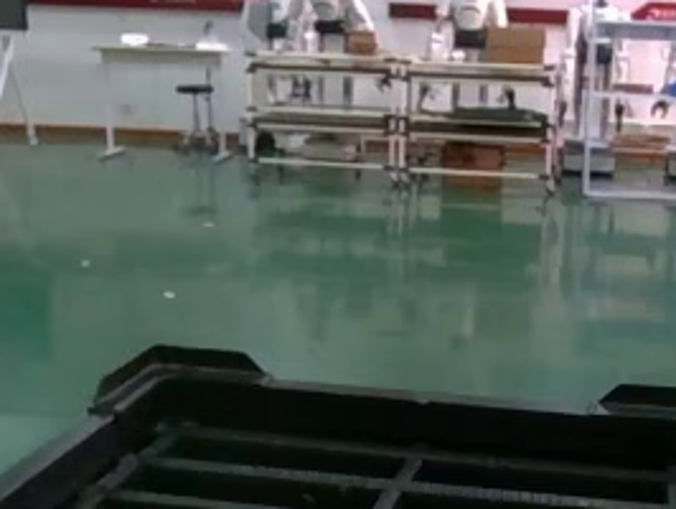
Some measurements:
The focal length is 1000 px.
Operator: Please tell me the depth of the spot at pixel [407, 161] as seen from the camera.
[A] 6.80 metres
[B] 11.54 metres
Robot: A
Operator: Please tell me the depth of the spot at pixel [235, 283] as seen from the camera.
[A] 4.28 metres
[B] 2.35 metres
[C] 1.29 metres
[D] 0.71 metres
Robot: A
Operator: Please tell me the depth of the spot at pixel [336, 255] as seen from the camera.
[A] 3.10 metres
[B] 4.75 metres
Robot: B
